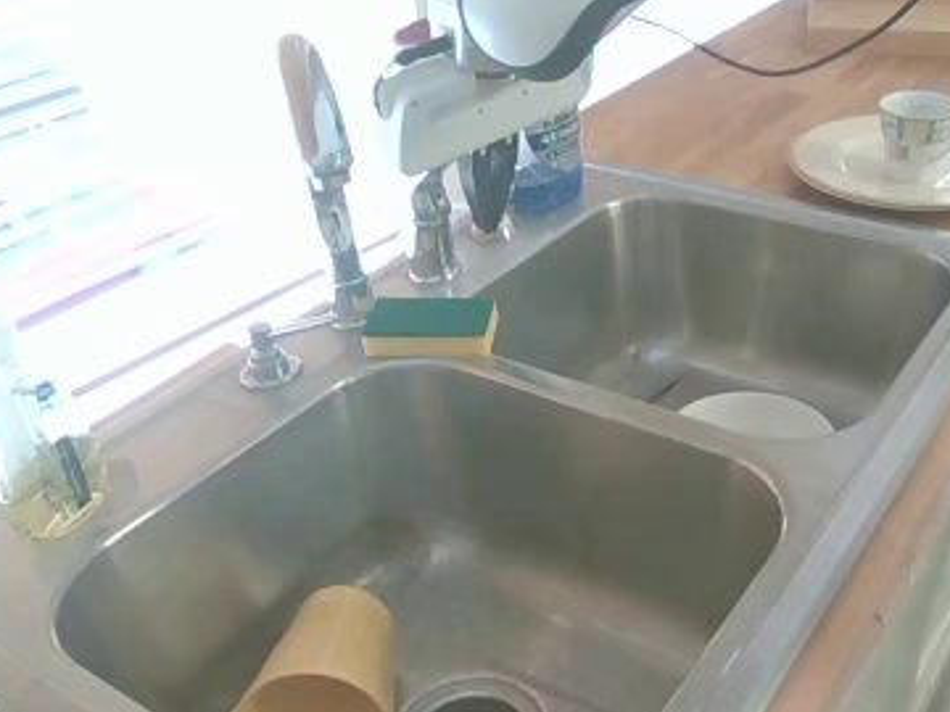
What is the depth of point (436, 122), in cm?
77.9
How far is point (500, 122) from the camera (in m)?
0.826
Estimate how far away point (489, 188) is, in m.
0.873
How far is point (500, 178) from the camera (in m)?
0.875
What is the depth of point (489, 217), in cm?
89.5
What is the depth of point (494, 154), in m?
0.854
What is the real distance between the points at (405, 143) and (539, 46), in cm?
18.3
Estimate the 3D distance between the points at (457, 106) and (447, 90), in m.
0.022
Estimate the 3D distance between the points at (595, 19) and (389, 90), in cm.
20.5
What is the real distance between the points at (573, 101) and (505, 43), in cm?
25.0
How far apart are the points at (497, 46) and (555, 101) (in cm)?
22.8
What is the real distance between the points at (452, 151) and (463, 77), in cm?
6.1
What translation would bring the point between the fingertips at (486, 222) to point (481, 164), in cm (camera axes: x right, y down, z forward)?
0.4, -3.8, -6.4
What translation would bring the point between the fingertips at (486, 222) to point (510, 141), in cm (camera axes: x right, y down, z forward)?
2.7, -6.0, -5.5
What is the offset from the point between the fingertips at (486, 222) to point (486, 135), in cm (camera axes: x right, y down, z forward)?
1.1, -5.6, -8.9
